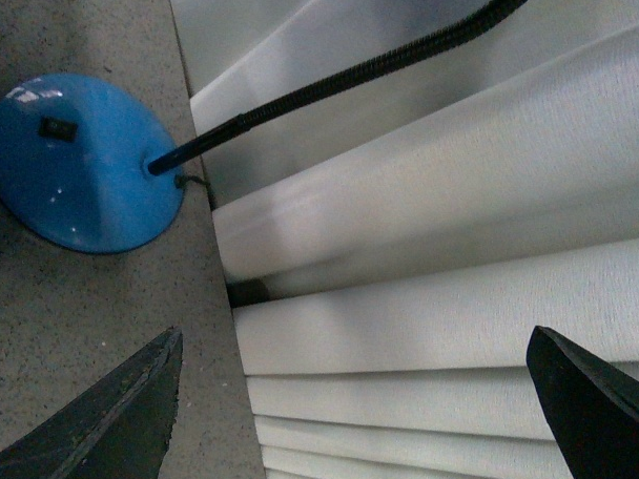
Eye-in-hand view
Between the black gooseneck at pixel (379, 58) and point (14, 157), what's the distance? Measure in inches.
Roughly 9.5 inches.
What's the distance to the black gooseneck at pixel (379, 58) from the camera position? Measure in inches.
Around 7.8 inches.
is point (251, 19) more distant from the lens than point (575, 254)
yes
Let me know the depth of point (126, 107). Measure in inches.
Around 13.2 inches.
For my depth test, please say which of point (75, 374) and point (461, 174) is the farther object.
Point (75, 374) is deeper.
